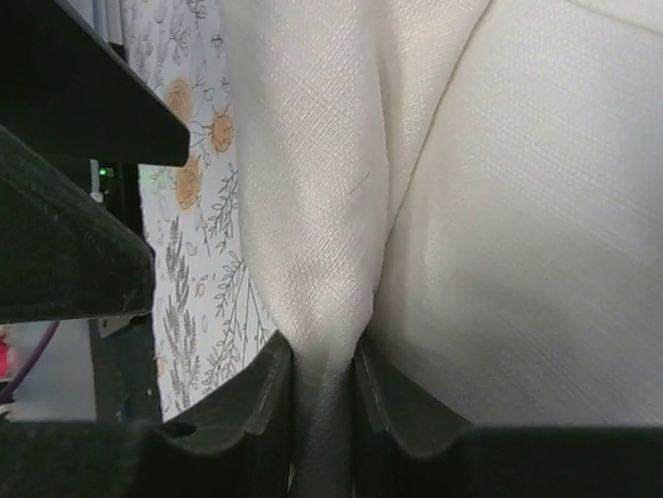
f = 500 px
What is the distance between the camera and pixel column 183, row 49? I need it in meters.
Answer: 0.260
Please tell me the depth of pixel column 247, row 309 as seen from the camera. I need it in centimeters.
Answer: 20.3
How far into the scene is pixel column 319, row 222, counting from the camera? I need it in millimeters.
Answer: 118
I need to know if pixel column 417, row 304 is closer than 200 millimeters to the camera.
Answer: yes
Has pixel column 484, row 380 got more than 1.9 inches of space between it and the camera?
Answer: yes
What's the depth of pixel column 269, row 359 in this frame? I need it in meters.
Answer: 0.111
